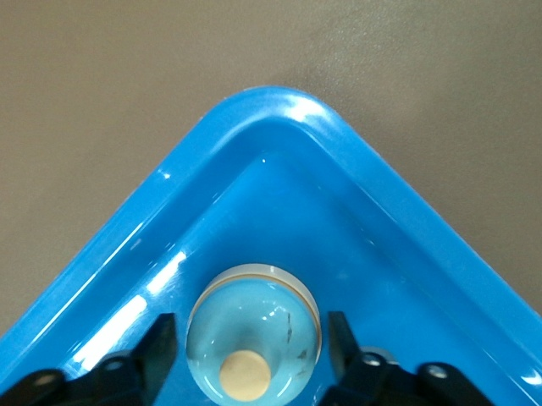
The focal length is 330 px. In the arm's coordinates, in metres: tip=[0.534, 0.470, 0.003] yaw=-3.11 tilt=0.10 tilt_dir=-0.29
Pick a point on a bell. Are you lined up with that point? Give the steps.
Bell: pixel (255, 334)
Spot straight below the gripper: (251, 323)
Error right in the picture: about 0.006 m
Error up in the picture: about 0.010 m (measured in the arm's xy plane; from this camera angle, the point appears below the landing spot)
Picture right, in the arm's axes = (cos(yaw), sin(yaw)) = (cos(-3.11), sin(-3.11)) = (-1.000, -0.032)
Picture up, in the arm's axes = (-sin(yaw), cos(yaw)) = (0.032, -1.000)
Move = error right * picture right + error up * picture up = 0.006 * (-1.000, -0.032) + 0.010 * (0.032, -1.000) = (-0.006, -0.010) m
Target = tip + move = (0.534, 0.470) + (-0.006, -0.010) = (0.528, 0.460) m
Distance to move = sqrt((-0.006)^2 + (-0.010)^2) = 0.012 m
Lined up (within 0.02 m)? 0.012 < 0.02, so yes
